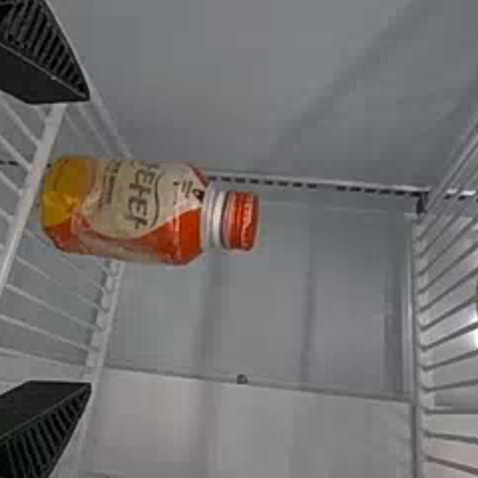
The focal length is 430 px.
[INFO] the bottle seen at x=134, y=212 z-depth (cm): 24.9
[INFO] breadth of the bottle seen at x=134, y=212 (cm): 5.9
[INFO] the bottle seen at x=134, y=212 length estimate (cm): 12.7
